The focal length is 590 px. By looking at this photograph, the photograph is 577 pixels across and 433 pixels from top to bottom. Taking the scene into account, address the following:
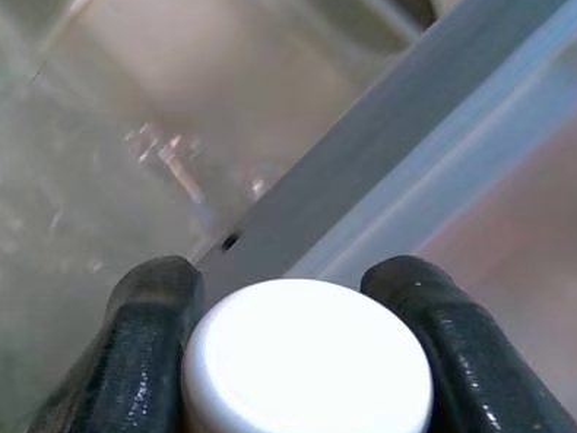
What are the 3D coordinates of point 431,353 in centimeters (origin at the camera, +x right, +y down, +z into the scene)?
(1.6, 1.6, 7.0)

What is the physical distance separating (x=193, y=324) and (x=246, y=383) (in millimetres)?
15

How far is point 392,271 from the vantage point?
9.0 centimetres

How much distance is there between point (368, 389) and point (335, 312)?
0.011 metres

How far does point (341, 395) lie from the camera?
2.48 inches

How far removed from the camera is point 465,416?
6.2 centimetres

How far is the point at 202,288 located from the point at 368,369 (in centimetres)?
3.1

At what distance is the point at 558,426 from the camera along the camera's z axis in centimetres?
6.0

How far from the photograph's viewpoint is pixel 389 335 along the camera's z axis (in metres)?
0.070

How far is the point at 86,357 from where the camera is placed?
2.58 inches

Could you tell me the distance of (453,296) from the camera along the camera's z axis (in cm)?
7.8

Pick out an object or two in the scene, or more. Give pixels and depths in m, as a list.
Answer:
- white cap [306,404]: 0.062 m

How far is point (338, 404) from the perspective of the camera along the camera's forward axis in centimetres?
6.2

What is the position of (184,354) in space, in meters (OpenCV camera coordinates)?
(-0.012, 0.016, 0.067)
